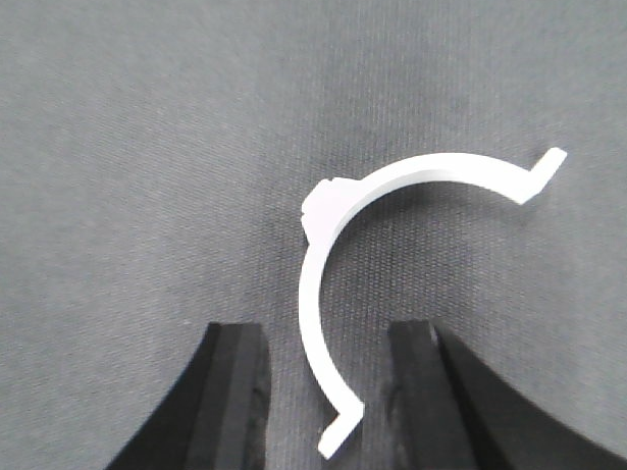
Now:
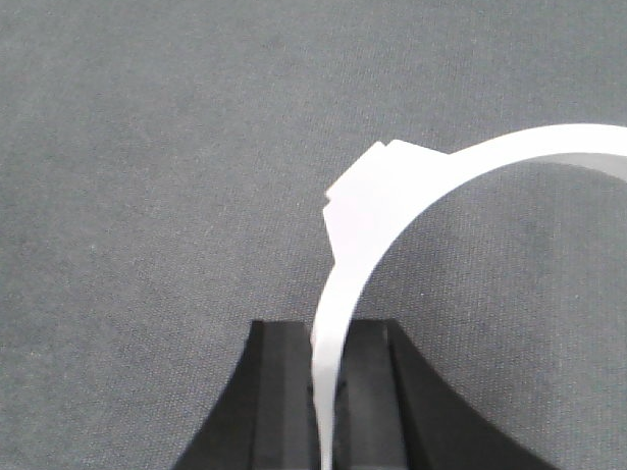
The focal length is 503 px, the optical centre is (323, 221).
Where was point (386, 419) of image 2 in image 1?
on the gripper
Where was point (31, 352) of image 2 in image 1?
out of view
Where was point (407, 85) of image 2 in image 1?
out of view
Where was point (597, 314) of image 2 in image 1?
[521, 207]
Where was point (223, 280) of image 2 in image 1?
[55, 236]
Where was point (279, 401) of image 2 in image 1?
on the gripper
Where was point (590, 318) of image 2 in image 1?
[512, 213]
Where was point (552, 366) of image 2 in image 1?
[467, 280]
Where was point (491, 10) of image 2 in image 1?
out of view
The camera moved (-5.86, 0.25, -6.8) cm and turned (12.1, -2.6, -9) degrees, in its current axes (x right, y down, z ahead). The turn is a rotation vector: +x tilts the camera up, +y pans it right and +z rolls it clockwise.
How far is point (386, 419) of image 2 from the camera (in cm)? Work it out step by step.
Same point in image 1: it moves with the camera, so can't triangulate
Depth by eye ≈ 8.7 cm
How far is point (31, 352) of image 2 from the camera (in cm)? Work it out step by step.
Same point in image 1: out of view, so can't triangulate
Depth by eye ≈ 30.5 cm
